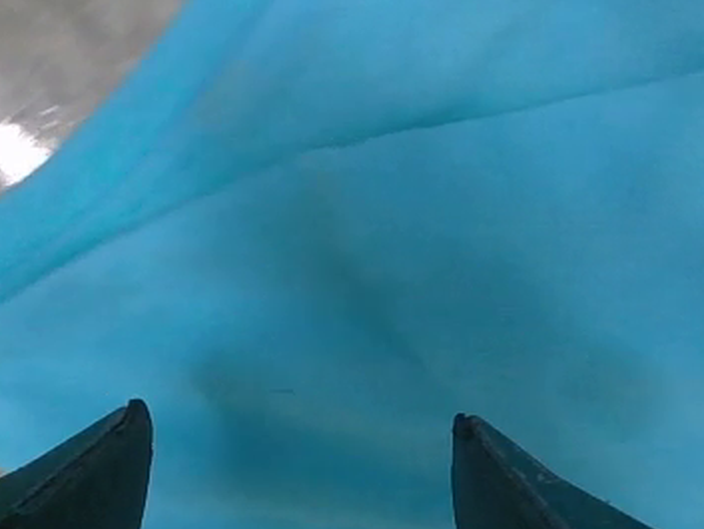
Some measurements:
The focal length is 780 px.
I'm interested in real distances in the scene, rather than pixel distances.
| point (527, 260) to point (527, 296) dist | 0.008 m |
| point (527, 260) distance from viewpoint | 0.175 m |
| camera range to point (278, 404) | 0.180 m |
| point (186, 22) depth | 0.165 m |
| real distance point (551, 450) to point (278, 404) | 0.066 m |
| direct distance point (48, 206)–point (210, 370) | 0.051 m |
